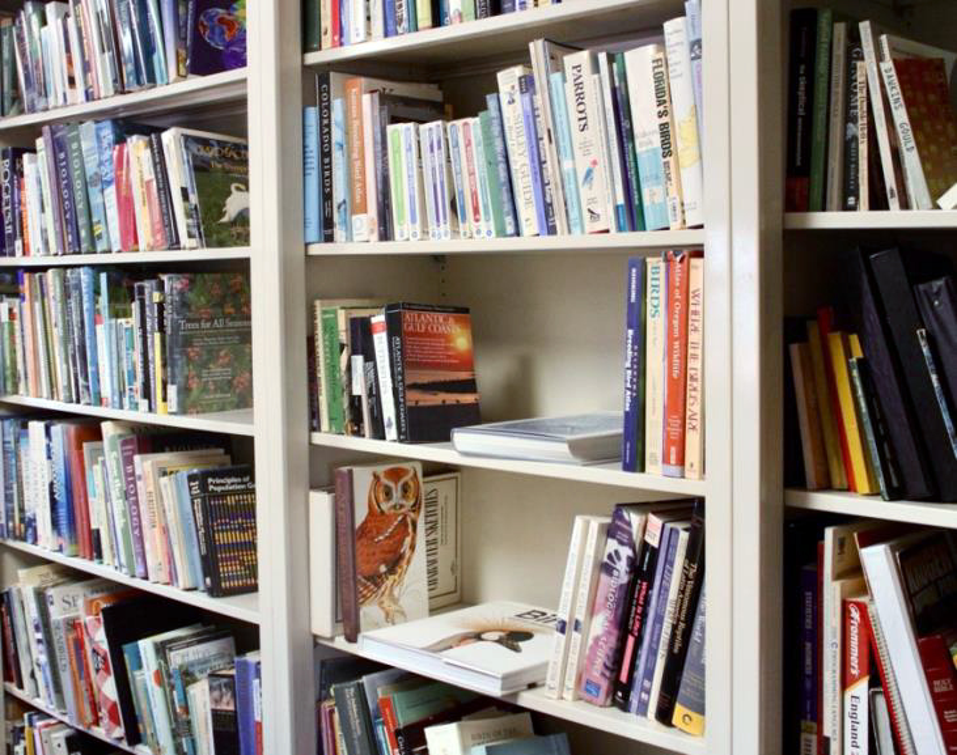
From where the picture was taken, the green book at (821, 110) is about 201cm away.
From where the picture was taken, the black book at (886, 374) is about 195cm away.
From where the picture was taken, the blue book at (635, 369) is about 213cm away.
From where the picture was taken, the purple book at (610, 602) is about 220cm away.
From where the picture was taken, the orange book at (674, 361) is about 209cm away.
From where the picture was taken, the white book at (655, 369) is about 212cm away.
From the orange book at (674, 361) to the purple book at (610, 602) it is 33cm.
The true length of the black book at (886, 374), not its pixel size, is 29cm.
